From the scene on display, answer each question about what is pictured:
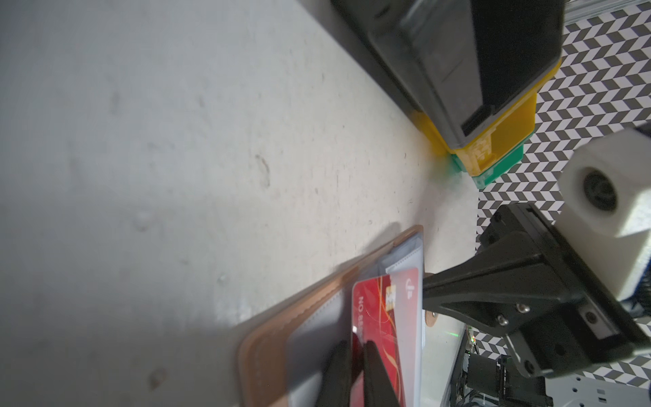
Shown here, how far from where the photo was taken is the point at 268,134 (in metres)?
0.063

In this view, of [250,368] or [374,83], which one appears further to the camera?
[374,83]

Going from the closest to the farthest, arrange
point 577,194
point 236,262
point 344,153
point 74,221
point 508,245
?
point 74,221
point 236,262
point 344,153
point 577,194
point 508,245

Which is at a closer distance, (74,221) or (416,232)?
(74,221)

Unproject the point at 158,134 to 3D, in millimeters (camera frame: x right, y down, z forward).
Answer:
(-35, -15, 44)

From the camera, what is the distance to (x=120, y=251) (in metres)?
0.040

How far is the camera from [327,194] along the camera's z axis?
0.279ft

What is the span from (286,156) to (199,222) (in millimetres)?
30

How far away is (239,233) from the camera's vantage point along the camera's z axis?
0.190 ft

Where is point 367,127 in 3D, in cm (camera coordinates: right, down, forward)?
(1.3, -3.8, 10.6)

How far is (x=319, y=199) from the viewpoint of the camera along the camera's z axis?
0.082m

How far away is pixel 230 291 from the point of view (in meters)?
0.057

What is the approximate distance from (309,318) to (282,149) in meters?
0.053

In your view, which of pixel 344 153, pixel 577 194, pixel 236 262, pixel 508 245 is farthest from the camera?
pixel 508 245

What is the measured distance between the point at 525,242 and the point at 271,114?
0.165 m

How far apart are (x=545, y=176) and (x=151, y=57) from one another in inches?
33.55

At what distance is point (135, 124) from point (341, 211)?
0.215ft

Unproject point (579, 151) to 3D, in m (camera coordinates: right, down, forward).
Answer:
(0.121, -0.031, 0.115)

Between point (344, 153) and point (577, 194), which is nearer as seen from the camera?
point (344, 153)

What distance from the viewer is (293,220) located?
0.072 metres

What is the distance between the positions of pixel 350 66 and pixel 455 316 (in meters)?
0.165

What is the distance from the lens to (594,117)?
56.4cm

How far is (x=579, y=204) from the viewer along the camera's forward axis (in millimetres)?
124
